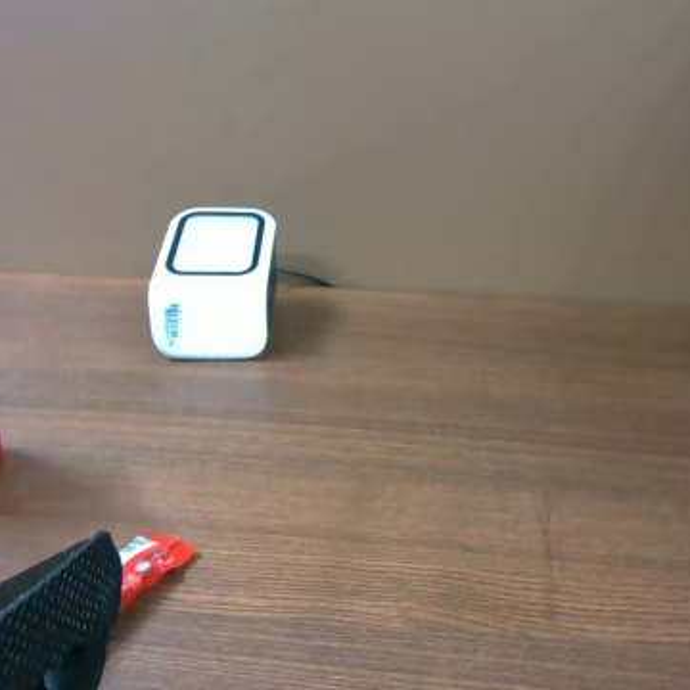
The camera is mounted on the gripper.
Question: Does the white scanner fit in 37 mm of space side to side? (yes/no)
Answer: no

Question: Identify whichever of the thin red packet and the white scanner lies farther from the camera.
Answer: The white scanner is the more distant one.

